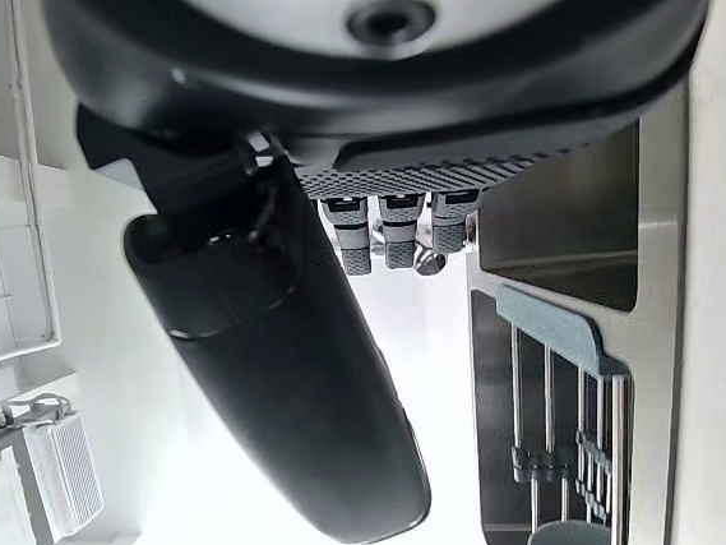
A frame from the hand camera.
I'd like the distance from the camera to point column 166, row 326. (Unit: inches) The camera is 2.4 inches from point column 166, row 326.
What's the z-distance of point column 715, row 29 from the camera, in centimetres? Its depth is about 13.5 centimetres.
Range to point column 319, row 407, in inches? I'd estimate 2.7 inches.
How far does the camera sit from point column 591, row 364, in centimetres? Its depth is about 23.6 centimetres.
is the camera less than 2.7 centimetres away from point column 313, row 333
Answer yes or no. No
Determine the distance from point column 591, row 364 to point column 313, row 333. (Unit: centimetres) About 23.1 centimetres, straight-line.
